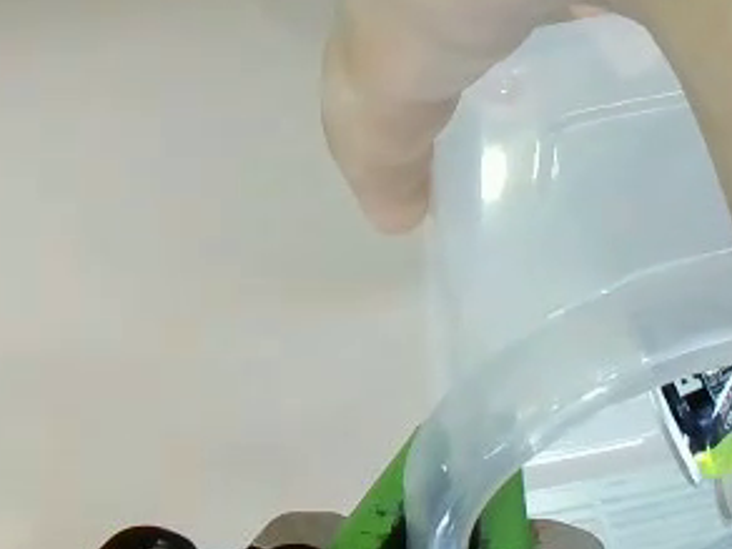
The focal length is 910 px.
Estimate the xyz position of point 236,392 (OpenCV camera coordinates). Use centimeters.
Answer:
(-6.1, 5.6, 42.7)

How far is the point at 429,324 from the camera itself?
412mm

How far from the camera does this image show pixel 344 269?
1.246ft

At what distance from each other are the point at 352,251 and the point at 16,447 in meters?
0.206

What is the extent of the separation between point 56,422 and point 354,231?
0.182 metres

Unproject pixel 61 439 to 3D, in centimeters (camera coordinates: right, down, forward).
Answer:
(-15.3, 8.3, 43.4)

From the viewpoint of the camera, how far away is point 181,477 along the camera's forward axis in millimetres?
468

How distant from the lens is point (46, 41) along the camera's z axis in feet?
0.940

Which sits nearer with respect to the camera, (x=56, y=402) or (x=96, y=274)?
(x=96, y=274)

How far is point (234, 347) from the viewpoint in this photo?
15.92 inches

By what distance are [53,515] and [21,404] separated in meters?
0.100

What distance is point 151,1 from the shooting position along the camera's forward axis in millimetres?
284

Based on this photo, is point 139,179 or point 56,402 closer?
point 139,179

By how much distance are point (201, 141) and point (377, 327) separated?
0.415 feet

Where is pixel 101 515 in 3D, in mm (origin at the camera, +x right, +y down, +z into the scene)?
(-149, 135, 485)

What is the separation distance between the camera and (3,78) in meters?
0.294

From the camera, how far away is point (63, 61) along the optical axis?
0.962 feet

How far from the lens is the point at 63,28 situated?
0.285 meters

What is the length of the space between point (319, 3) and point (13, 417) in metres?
0.256

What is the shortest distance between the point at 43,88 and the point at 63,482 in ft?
0.798
